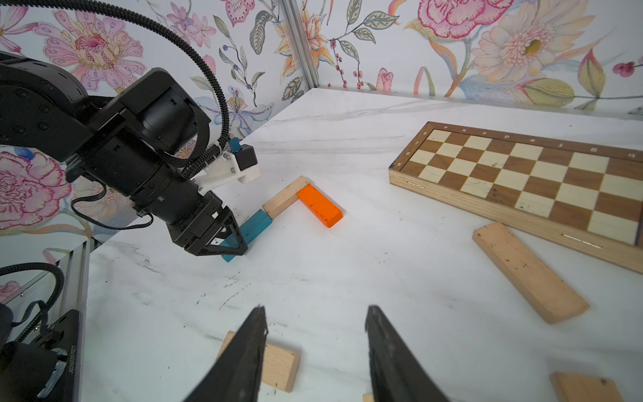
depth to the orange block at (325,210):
13 in.
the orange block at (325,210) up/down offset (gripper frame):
Down: 3 in.
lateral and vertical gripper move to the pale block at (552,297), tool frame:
Right: 8 in, then down: 3 in.
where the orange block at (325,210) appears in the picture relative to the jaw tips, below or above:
Above.
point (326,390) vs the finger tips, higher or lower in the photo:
Lower.
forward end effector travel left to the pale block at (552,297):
3 in.
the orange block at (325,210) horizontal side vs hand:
Right.
